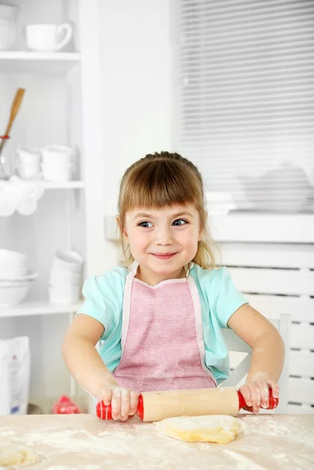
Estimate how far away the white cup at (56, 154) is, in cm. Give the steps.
Opposite edges: (40, 154), (73, 154)
True span ≈ 11.8 cm
Span in pixels = 73 - 40 = 33 px
Focal length ≈ 640 px
Distance from the camera = focal length * true span / span in pixels = 640 * 11.8 / 33 = 228.8 cm
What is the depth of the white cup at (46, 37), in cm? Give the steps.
Opposite edges: (25, 37), (72, 35)
True span ≈ 17.1 cm
Span in pixels = sqrt((72 - 25)^2 + (37 - 35)^2) = 47 px
Distance from the camera = focal length * true span / span in pixels = 640 * 17.1 / 47 = 232.9 cm
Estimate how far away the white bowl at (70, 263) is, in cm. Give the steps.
Opposite edges: (52, 261), (83, 261)
True span ≈ 11.9 cm
Span in pixels = 83 - 52 = 31 px
Distance from the camera = focal length * true span / span in pixels = 640 * 11.9 / 31 = 245.7 cm
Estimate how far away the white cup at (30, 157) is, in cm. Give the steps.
Opposite edges: (16, 154), (40, 158)
True span ≈ 9.1 cm
Span in pixels = sqrt((40 - 16)^2 + (158 - 154)^2) = 24 px
Distance from the camera = focal length * true span / span in pixels = 640 * 9.1 / 24 = 242.7 cm
